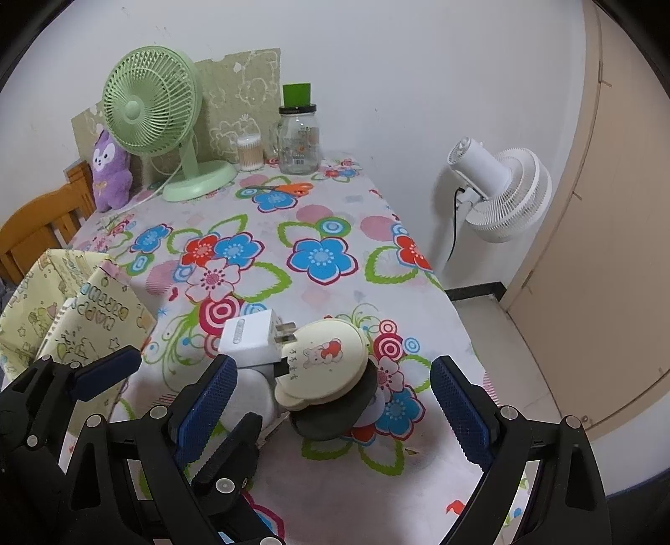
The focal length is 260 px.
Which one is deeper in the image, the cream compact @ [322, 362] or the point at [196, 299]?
point at [196, 299]
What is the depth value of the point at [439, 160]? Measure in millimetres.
637
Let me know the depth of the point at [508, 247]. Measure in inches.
37.8
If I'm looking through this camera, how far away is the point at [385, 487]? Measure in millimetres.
137
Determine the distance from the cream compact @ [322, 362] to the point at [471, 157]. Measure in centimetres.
55.6
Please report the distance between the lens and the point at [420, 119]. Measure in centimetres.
54.1
